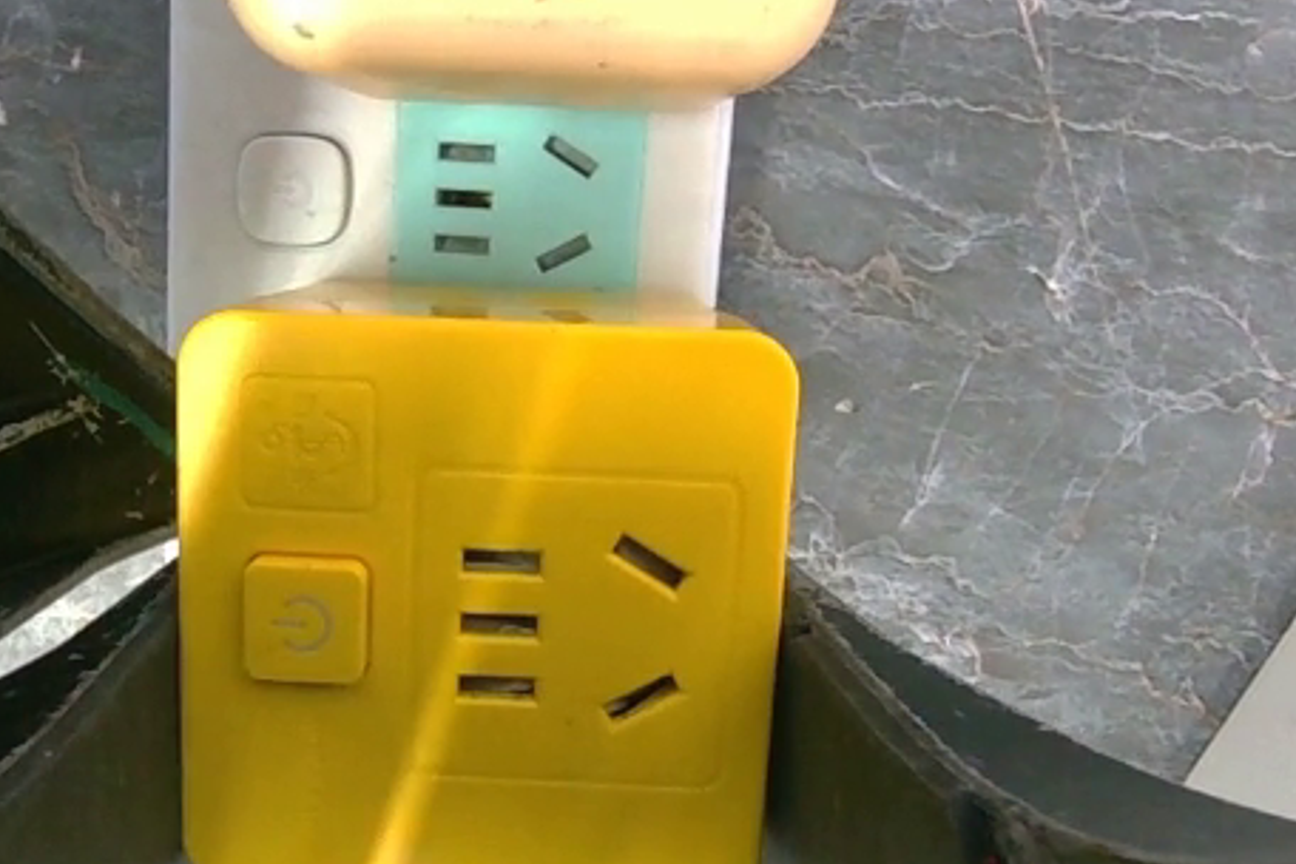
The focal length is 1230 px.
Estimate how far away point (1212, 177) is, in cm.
19.5
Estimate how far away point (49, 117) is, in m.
0.199
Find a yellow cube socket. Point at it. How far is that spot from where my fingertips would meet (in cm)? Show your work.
Where the fingertips would meet: pixel (480, 577), depth ≈ 15.0 cm
Yellow cube socket: pixel (487, 470), depth ≈ 11.6 cm
Ahead = object depth - fingertip depth = 11.6 - 15.0 = -3.4 cm
Right of the fingertips ≈ 0.1 cm
Down from the fingertips ≈ -1.4 cm
Straight-line distance = sqrt(ahead^2 + right^2 + down^2) = sqrt((-3.4)^2 + 0.1^2 + (-1.4)^2) = 3.7 cm
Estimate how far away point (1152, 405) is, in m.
0.202
